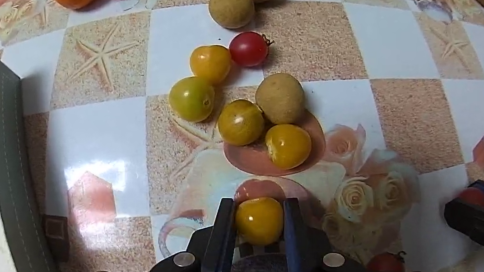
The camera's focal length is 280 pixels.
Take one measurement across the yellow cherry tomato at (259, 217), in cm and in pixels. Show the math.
True size ≈ 2.1 cm
Opposite edges: (259, 196), (259, 246)
Size in the image = 246 - 196 = 50 px
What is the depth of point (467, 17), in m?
0.20
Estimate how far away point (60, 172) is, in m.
0.12
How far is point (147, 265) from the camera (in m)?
0.12
